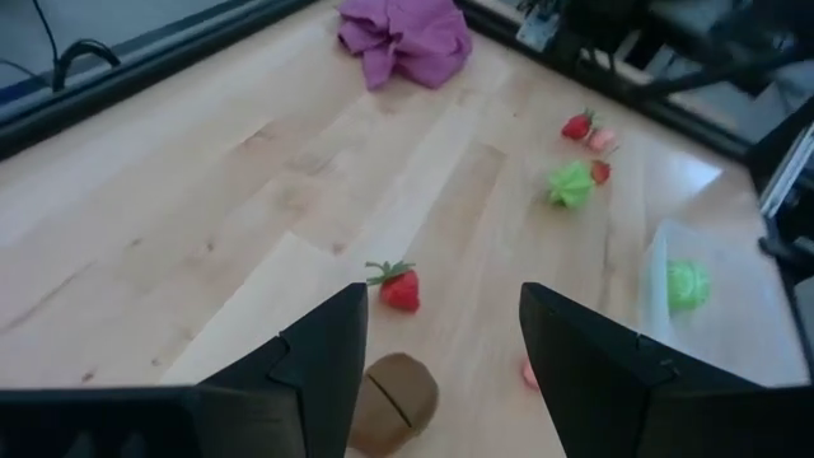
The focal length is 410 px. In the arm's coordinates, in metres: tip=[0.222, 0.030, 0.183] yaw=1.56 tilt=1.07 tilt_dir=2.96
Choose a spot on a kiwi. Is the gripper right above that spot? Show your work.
Kiwi: pixel (396, 401)
Where the gripper would land: (337, 457)
Error right in the image: about 0.025 m
Error up in the image: about 0.022 m
Image right, in the arm's axes = (cos(yaw), sin(yaw)) = (cos(1.56), sin(1.56)) = (0.011, 1.000)
Image up, in the arm's axes = (-sin(yaw), cos(yaw)) = (-1.000, 0.011)
Move = error right * image right + error up * image up = 0.025 * (0.011, 1.000) + 0.022 * (-1.000, 0.011) = (-0.022, 0.025) m
New position = tip + move = (0.222, 0.030) + (-0.022, 0.025) = (0.200, 0.055) m
Distance to move = sqrt((-0.022)^2 + 0.025^2) = 0.033 m
Lined up (within 0.02 m)? 0.033 >= 0.02, so no
